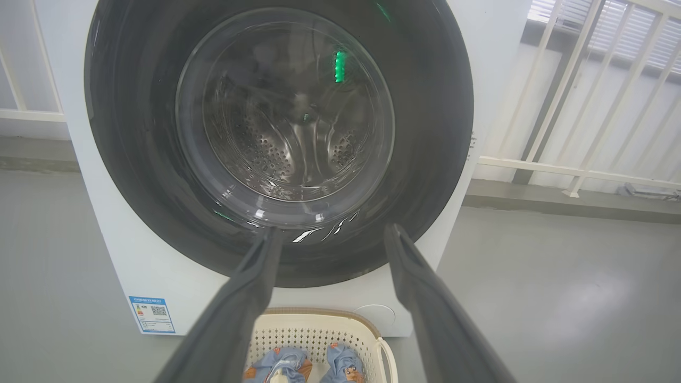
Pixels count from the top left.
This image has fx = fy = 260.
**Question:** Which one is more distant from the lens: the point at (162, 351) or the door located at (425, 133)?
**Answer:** The point at (162, 351) lies farther out.

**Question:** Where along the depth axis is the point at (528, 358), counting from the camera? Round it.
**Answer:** About 63 cm.

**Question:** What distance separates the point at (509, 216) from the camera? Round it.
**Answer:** Around 133 cm.

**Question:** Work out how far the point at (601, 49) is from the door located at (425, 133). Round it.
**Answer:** It's about 155 cm.

